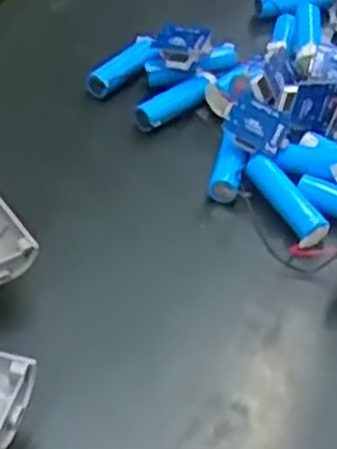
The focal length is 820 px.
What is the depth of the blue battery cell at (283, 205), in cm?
37.4
